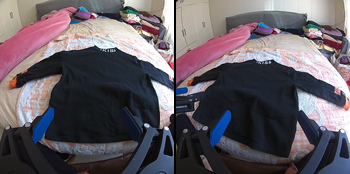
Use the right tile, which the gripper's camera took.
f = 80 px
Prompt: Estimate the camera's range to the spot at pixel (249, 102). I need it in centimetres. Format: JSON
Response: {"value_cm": 28.5}

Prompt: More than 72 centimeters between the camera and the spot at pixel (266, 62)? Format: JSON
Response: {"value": false}

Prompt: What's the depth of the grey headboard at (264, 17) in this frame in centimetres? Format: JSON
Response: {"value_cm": 150.1}

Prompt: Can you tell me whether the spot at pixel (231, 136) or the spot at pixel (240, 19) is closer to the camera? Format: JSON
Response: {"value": "spot at pixel (231, 136)"}

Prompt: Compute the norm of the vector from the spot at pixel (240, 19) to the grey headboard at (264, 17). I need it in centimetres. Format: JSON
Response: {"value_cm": 66.0}

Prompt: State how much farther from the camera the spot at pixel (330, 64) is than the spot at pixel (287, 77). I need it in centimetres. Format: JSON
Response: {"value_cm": 12.5}

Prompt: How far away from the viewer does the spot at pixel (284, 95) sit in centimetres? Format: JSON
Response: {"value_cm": 30.7}

